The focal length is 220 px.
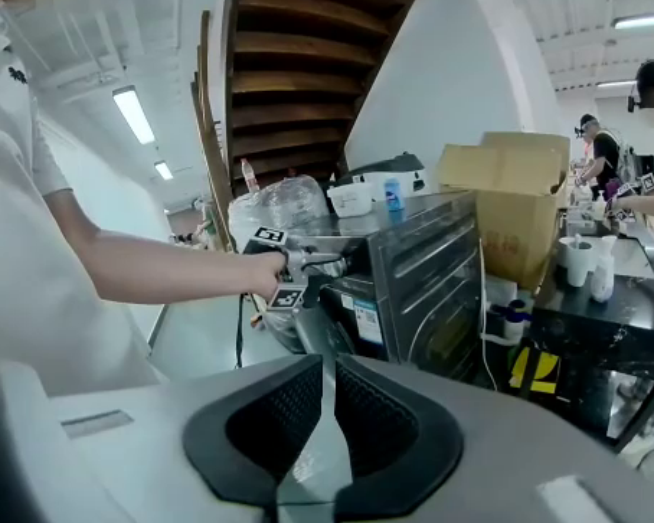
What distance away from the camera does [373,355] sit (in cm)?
50.2

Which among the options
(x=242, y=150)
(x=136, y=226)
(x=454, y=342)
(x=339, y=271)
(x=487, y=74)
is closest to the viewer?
(x=339, y=271)

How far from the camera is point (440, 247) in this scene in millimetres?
525

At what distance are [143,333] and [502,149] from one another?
313.8cm

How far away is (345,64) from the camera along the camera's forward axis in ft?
4.378

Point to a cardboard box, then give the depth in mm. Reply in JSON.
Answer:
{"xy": [512, 199], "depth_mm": 687}

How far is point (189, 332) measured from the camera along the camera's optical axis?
198.8 centimetres

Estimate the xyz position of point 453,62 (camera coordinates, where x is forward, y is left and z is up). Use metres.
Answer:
(1.051, -0.880, 1.387)

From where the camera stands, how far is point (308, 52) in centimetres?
111.1

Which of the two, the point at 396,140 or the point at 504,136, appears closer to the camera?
the point at 504,136

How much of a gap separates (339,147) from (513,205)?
1.955 meters

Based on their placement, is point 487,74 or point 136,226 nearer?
point 487,74

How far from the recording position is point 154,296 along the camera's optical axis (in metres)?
0.261

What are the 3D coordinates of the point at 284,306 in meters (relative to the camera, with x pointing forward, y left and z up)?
(0.357, 0.071, -0.074)

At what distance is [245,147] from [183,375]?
1873mm

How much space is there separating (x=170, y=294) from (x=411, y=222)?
0.463 meters

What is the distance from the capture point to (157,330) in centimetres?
208.8

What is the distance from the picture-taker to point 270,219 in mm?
1185
